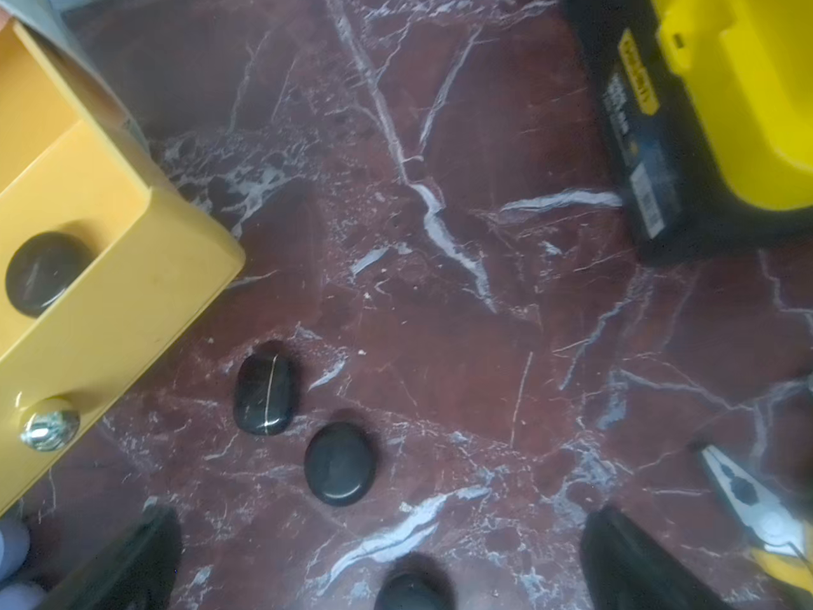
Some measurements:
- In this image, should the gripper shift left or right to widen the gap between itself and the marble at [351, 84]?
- Right
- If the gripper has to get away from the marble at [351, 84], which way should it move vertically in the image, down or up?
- Down
